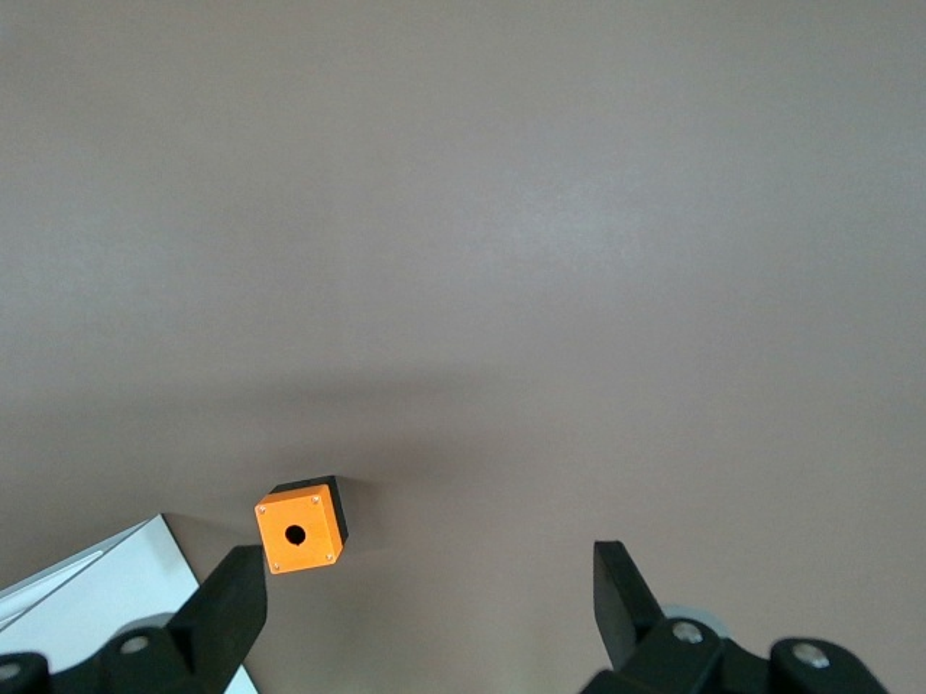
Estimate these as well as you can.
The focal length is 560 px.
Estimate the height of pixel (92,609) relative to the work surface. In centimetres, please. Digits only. 15.2
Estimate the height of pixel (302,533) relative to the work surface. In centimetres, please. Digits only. 5.2
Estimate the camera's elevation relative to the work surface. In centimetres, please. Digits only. 62.0
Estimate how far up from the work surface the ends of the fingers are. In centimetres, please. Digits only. 46.4
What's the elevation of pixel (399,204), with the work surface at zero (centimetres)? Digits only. 0.0
